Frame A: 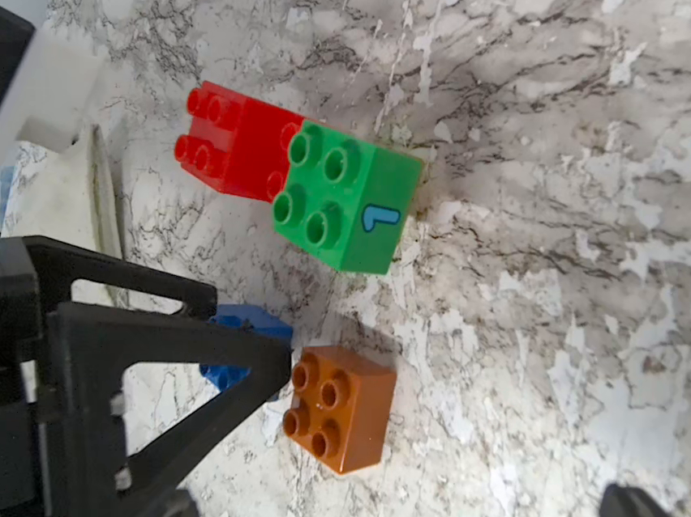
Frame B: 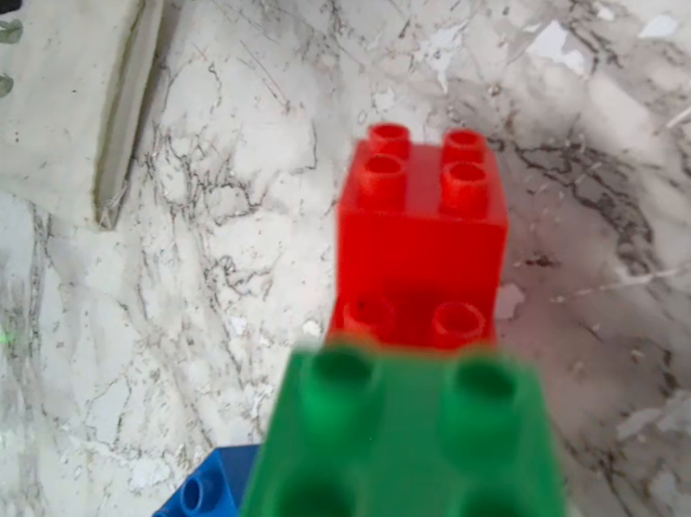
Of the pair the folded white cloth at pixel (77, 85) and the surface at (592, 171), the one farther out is the folded white cloth at pixel (77, 85).
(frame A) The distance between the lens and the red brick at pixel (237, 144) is 175 millimeters.
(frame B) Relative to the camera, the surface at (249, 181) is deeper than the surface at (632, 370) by 91 millimeters.
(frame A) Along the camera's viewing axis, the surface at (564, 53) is 157 millimeters out.
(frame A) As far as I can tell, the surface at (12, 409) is 151 millimeters from the camera.
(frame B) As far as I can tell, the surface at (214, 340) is 193 millimeters from the camera.
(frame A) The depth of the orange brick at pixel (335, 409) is 185 millimeters.
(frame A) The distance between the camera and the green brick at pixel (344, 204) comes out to 139 millimeters.
